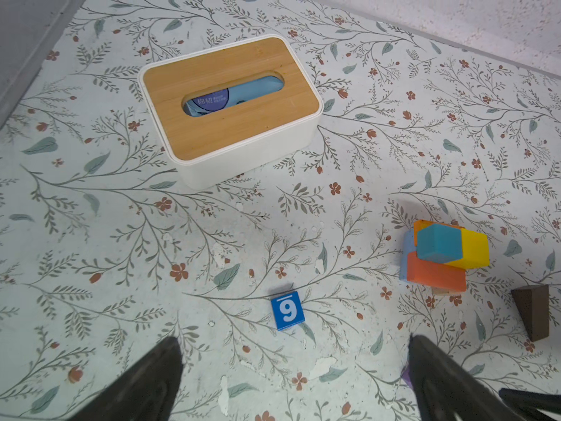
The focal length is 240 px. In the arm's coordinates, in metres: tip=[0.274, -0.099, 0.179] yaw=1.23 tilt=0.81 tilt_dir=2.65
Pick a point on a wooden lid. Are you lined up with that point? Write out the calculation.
Wooden lid: at (178, 81)
Where the gripper would land if lowered vertically: (269, 320)
Offset right in the picture ≈ -0.108 m
Offset up in the picture ≈ 0.228 m
Picture right, in the arm's axes = (cos(yaw), sin(yaw)) = (cos(1.23), sin(1.23)) = (0.334, 0.942)
Picture up, in the arm's axes = (-sin(yaw), cos(yaw)) = (-0.942, 0.334)
Move = offset right * picture right + offset up * picture up = -0.108 * (0.334, 0.942) + 0.228 * (-0.942, 0.334) = (-0.251, -0.026) m
Goal = tip + move = (0.274, -0.099) + (-0.251, -0.026) = (0.023, -0.125) m
Distance to move = sqrt((-0.251)^2 + (-0.026)^2) = 0.252 m
Lined up (within 0.02 m)? 0.252 >= 0.02, so no
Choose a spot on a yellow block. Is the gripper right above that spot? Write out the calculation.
Yellow block: at (473, 240)
Where the gripper would land if lowered vertically: (269, 320)
Offset right in the picture ≈ 0.199 m
Offset up in the picture ≈ 0.071 m
Picture right, in the arm's axes = (cos(yaw), sin(yaw)) = (cos(1.23), sin(1.23)) = (0.334, 0.942)
Picture up, in the arm's axes = (-sin(yaw), cos(yaw)) = (-0.942, 0.334)
Move = offset right * picture right + offset up * picture up = 0.199 * (0.334, 0.942) + 0.071 * (-0.942, 0.334) = (0.000, 0.211) m
Goal = tip + move = (0.274, -0.099) + (0.000, 0.211) = (0.274, 0.112) m
Distance to move = sqrt(0.000^2 + 0.211^2) = 0.211 m
Lined up (within 0.02 m)? 0.211 >= 0.02, so no
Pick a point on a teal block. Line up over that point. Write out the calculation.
Teal block: at (440, 243)
Where the gripper would land if lowered vertically: (269, 320)
Offset right in the picture ≈ 0.160 m
Offset up in the picture ≈ 0.066 m
Picture right, in the arm's axes = (cos(yaw), sin(yaw)) = (cos(1.23), sin(1.23)) = (0.334, 0.942)
Picture up, in the arm's axes = (-sin(yaw), cos(yaw)) = (-0.942, 0.334)
Move = offset right * picture right + offset up * picture up = 0.160 * (0.334, 0.942) + 0.066 * (-0.942, 0.334) = (-0.009, 0.173) m
Goal = tip + move = (0.274, -0.099) + (-0.009, 0.173) = (0.265, 0.074) m
Distance to move = sqrt((-0.009)^2 + 0.173^2) = 0.173 m
Lined up to begin with (within 0.02 m)? 0.173 >= 0.02, so no
